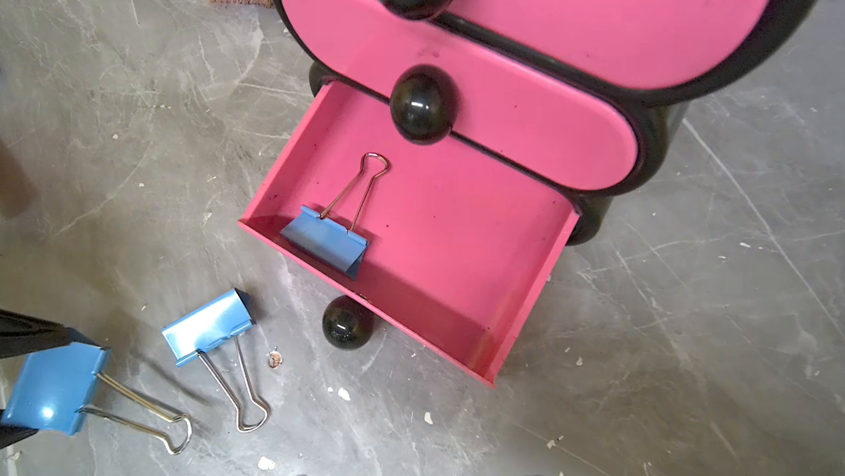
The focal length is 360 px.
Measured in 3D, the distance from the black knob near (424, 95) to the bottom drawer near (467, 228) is 3.8 inches.
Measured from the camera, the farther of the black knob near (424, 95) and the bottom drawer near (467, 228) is the bottom drawer.
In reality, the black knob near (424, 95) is 1.2 inches wide.
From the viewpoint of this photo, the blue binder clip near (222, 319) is 8.8 inches away.
